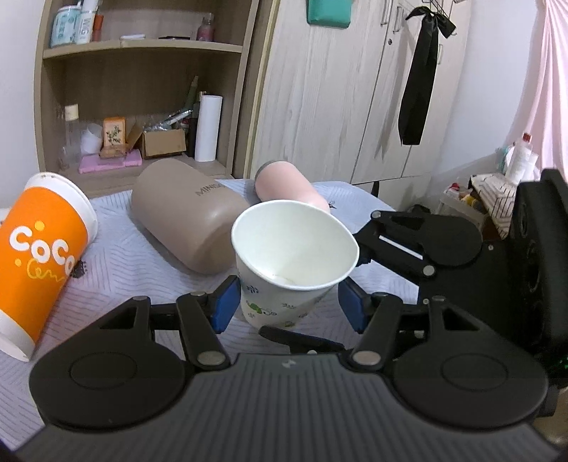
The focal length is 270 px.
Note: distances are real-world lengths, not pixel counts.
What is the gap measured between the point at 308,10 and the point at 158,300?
0.640 meters

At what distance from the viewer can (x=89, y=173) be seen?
51.2 centimetres

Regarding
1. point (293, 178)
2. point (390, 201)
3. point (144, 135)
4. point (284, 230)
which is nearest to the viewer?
point (284, 230)

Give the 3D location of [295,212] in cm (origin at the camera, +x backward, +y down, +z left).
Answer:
(-17.4, -0.4, -0.6)

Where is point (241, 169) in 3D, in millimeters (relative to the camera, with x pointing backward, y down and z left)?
(-662, -126, 116)

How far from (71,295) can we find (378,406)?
8.99 inches

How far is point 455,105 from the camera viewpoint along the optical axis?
3.666ft

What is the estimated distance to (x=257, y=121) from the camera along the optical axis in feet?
1.920

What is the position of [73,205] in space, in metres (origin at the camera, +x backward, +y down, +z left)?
(-0.162, -0.011, 0.172)

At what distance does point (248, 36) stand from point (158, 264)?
1.807 ft

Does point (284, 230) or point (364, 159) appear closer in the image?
point (284, 230)

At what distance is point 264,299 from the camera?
0.138 metres

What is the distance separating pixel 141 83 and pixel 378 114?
2.505 ft

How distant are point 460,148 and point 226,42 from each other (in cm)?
124.3

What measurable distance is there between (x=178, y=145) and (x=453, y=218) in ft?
2.267

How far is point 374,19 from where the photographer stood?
576 mm

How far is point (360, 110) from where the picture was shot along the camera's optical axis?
74.1cm

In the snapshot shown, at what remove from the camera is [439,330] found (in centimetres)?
6.6

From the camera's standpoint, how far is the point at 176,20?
586 millimetres

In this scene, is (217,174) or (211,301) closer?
(211,301)

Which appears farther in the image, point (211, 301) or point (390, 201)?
point (390, 201)

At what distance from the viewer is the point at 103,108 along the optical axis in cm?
60.8

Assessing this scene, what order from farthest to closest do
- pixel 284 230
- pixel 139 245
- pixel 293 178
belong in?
1. pixel 293 178
2. pixel 139 245
3. pixel 284 230
